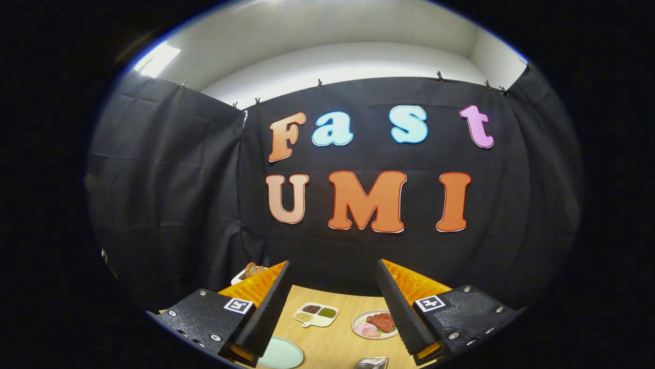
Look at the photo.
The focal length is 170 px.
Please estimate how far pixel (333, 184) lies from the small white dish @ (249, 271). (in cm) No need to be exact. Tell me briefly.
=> 63 centimeters
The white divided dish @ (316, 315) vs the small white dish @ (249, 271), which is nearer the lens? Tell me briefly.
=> The white divided dish.
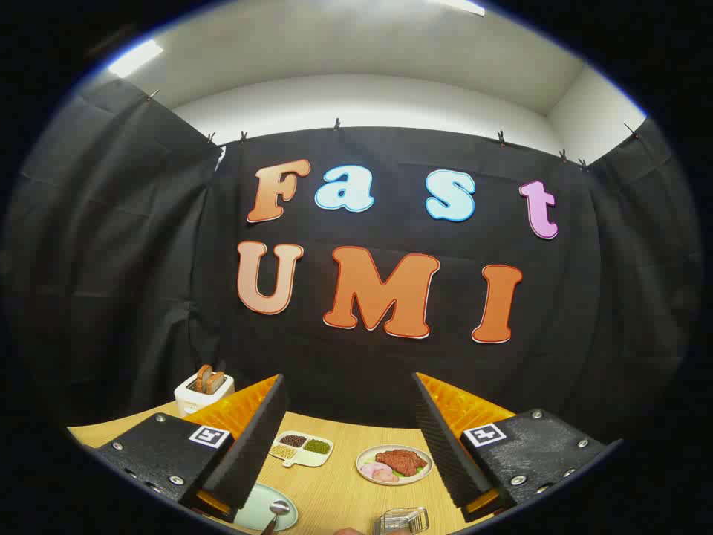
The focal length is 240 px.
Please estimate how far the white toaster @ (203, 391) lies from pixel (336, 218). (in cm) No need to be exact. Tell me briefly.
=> 82 centimeters
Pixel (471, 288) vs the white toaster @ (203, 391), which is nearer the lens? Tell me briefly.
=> The white toaster @ (203, 391).
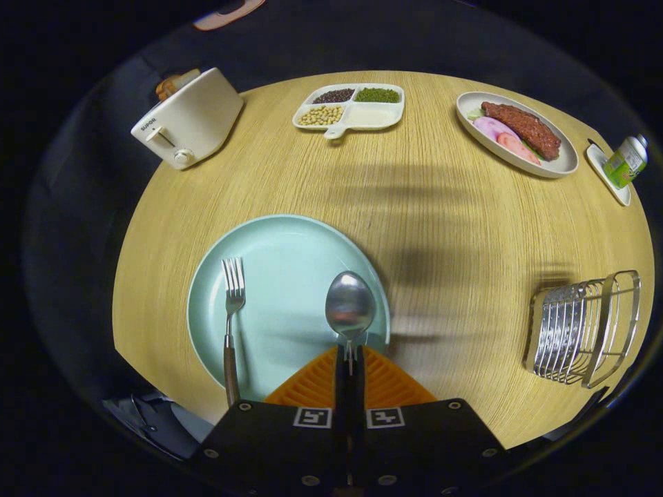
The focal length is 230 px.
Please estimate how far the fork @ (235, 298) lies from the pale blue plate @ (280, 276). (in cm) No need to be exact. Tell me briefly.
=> 6 centimeters
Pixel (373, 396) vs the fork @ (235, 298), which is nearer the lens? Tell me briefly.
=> Pixel (373, 396).
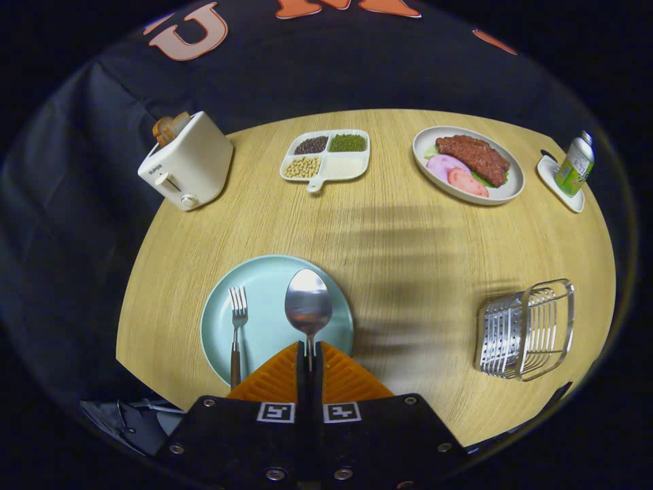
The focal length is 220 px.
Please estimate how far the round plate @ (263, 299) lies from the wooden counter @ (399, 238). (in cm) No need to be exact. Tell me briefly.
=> 20 centimeters
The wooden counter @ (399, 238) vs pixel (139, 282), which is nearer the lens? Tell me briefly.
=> The wooden counter @ (399, 238).
